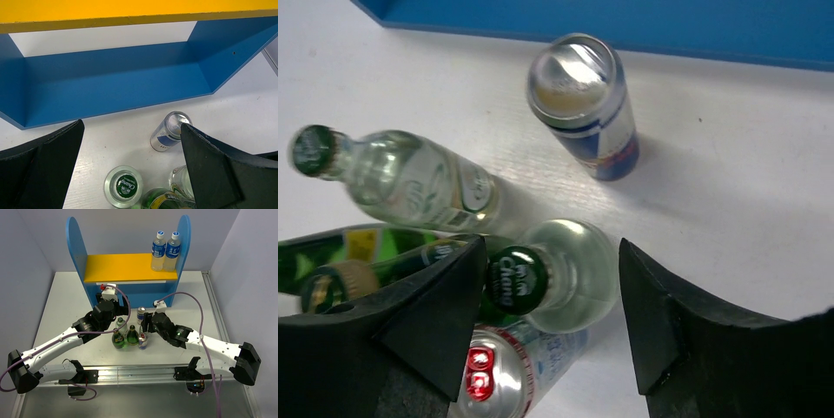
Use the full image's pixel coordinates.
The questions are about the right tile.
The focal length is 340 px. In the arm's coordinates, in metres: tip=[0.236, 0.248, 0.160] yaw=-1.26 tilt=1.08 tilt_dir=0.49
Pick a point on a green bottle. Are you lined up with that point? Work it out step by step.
Green bottle: pixel (373, 253)
Spot straight below the gripper: (550, 249)
Error right in the picture: about -0.145 m
Error up in the picture: about 0.000 m
Picture right, in the arm's axes = (cos(yaw), sin(yaw)) = (cos(-1.26), sin(-1.26)) = (0.306, -0.952)
Picture up, in the arm's axes = (-sin(yaw), cos(yaw)) = (0.952, 0.306)
Move = error right * picture right + error up * picture up = -0.145 * (0.306, -0.952) + 0.000 * (0.952, 0.306) = (-0.044, 0.138) m
Goal = tip + move = (0.236, 0.248) + (-0.044, 0.138) = (0.192, 0.386) m
Length of the move = sqrt((-0.044)^2 + 0.138^2) = 0.145 m
Lined up (within 0.02 m)? 0.145 >= 0.02, so no
